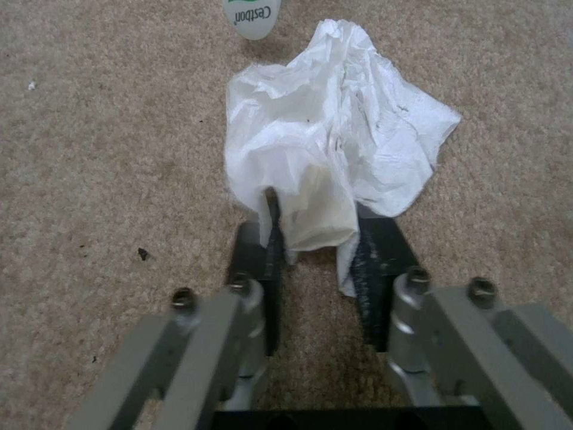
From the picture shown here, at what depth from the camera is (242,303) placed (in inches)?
3.16

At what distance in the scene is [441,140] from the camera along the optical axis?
0.160m

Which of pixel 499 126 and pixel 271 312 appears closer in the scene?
pixel 271 312

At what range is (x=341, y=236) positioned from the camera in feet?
0.363

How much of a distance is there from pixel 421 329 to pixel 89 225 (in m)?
0.152

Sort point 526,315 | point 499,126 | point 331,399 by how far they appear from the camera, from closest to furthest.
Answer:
point 526,315
point 331,399
point 499,126

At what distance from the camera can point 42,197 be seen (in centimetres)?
14.9

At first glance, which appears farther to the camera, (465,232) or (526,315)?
(465,232)

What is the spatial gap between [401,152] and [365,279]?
0.192ft

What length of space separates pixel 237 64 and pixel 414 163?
119 millimetres

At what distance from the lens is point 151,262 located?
14.0 cm

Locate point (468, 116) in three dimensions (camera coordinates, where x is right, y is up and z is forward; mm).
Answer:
(109, 45, 175)

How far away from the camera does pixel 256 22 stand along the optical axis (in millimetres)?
168

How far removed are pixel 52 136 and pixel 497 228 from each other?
24.6cm

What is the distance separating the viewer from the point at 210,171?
6.24 inches

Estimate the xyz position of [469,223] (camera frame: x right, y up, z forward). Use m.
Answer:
(0.095, -0.003, 0.150)

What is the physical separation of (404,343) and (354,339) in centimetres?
4.9

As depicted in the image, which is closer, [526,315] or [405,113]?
[526,315]

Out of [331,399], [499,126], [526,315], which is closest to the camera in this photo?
[526,315]

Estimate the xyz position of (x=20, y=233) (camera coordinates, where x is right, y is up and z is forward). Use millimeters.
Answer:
(-132, -7, 142)

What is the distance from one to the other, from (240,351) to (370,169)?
83 millimetres

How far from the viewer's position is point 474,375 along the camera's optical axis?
60mm

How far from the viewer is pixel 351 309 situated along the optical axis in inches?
5.33
